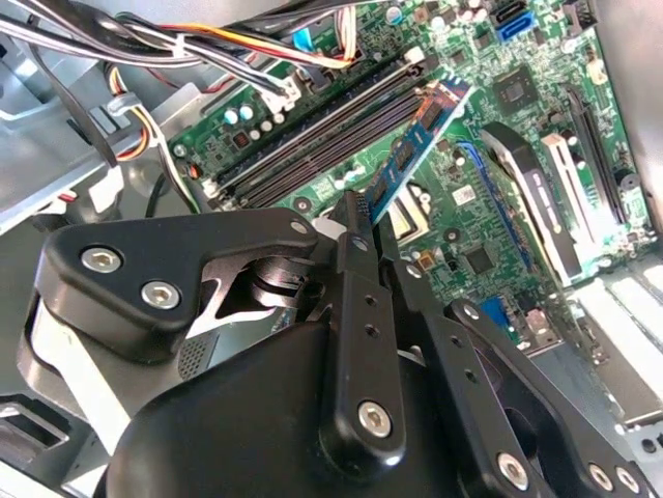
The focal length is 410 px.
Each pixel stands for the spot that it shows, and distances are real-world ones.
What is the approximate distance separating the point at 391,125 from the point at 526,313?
0.550ft

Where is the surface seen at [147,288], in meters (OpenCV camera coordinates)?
(-0.034, 0.008, 0.076)

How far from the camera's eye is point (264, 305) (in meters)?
0.118

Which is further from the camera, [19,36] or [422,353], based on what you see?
[19,36]

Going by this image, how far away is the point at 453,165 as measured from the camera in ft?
0.859

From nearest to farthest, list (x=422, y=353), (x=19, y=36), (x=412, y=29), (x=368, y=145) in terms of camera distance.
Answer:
(x=422, y=353)
(x=19, y=36)
(x=412, y=29)
(x=368, y=145)

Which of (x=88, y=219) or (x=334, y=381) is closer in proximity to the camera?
(x=334, y=381)

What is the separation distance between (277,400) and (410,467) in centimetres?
2.5

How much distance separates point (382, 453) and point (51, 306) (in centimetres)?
6.3

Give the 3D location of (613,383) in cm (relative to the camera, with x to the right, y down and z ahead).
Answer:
(16.8, 8.1, 24.0)

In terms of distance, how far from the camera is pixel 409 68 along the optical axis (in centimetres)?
22.0

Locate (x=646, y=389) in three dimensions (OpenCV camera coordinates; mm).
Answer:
(178, 81, 228)

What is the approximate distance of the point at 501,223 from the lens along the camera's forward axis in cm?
28.2

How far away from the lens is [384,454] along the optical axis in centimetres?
6.3

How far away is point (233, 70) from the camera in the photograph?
0.189m

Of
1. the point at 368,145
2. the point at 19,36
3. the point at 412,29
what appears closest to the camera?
the point at 19,36

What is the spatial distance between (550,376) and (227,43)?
0.884 ft

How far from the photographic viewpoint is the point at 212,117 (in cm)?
25.0

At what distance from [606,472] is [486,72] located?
0.212m

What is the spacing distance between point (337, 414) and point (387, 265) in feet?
0.231

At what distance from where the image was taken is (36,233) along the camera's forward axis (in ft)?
0.885

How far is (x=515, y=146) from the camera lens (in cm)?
19.0

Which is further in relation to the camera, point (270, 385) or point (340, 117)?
point (340, 117)
